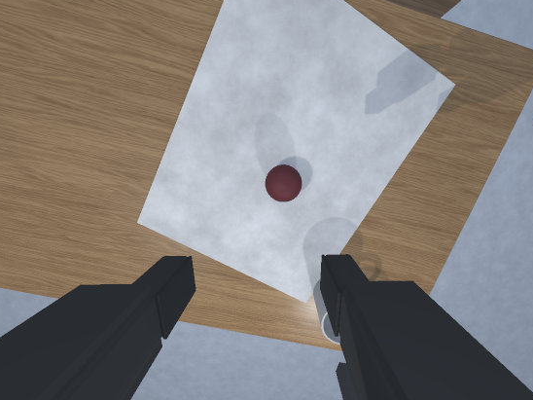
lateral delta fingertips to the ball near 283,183 In the left-right direction, the ball near 283,183 is displaced from the claw by 0.7 inches to the right.
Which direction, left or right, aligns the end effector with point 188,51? The side of the gripper that point 188,51 is on is the left.
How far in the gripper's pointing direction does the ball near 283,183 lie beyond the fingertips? Depth-wise, along the approach, the ball near 283,183 lies in front of the fingers by 9.3 inches.
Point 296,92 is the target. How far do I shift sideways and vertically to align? The sideways and vertical offset from the gripper's axis to point 296,92 is 1.5 inches to the right and 5.6 inches up.
